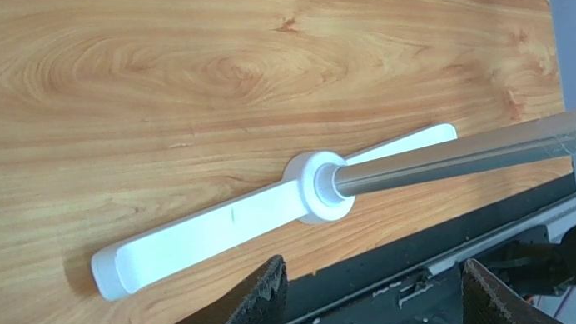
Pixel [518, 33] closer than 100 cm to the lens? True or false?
true
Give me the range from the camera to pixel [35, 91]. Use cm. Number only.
34.3
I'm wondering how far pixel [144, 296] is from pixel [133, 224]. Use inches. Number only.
1.9
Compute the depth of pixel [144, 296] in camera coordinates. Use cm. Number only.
36.6
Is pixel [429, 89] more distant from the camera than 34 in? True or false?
false
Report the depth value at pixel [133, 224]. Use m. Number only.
0.367
